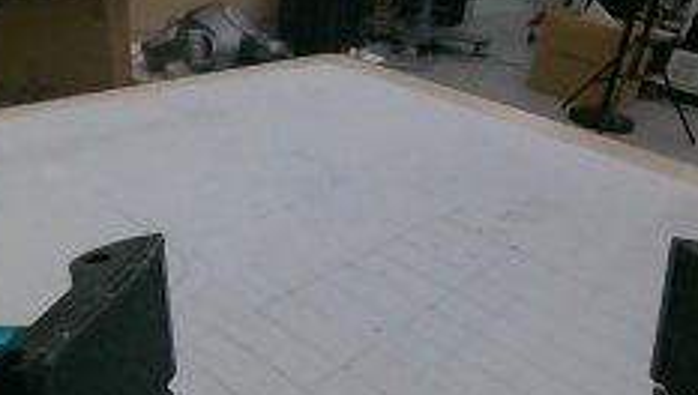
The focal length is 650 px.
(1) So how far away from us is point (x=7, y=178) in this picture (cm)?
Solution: About 35.3 centimetres.
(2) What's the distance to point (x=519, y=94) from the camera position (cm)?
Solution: Around 294.2 centimetres.
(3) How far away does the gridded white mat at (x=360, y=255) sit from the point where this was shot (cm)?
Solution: Depth: 32.0 centimetres.
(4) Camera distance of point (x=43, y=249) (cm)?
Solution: Point (x=43, y=249) sits about 29.3 centimetres away.
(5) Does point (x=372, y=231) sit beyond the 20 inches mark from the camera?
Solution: no
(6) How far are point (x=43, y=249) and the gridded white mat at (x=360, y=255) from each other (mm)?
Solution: Close to 147 millimetres.
